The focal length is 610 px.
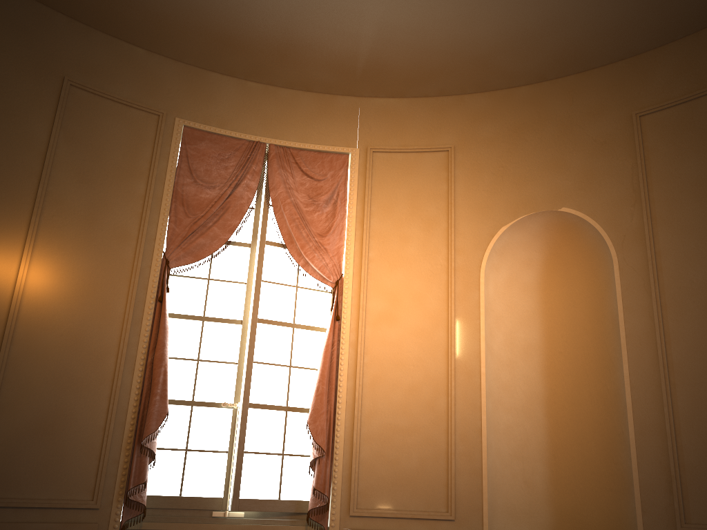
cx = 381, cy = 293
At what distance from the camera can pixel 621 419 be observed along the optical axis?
13.4ft

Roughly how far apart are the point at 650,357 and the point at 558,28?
2.35 m

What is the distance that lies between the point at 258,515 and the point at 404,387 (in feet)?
4.37

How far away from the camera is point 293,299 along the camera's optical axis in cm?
467

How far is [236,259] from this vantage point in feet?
15.5

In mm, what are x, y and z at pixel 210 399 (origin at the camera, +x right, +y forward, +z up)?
(-1218, 4364, -760)

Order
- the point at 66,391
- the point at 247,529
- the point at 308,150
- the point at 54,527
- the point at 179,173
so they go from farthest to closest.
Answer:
the point at 308,150 > the point at 179,173 > the point at 247,529 > the point at 66,391 > the point at 54,527

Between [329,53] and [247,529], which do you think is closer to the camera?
[247,529]

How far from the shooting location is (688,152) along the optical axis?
4.10m

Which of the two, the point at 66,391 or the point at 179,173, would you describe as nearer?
the point at 66,391

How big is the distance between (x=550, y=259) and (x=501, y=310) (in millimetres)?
579

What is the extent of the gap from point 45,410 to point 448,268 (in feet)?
9.28

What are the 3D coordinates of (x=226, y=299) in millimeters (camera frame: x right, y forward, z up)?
(-1165, 4605, -50)

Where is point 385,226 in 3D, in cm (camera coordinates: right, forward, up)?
(3, 474, 52)

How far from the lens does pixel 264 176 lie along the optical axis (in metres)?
4.79

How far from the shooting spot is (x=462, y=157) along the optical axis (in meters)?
4.86

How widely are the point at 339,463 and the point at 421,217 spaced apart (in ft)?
6.36

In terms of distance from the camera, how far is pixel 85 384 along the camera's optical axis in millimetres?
3869

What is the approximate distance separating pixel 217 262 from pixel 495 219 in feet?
7.01

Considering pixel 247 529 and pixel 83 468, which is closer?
pixel 83 468

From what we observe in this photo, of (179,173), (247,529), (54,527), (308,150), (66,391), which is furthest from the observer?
(308,150)

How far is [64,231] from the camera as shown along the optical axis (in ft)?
13.2

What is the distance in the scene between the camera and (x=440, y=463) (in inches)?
164
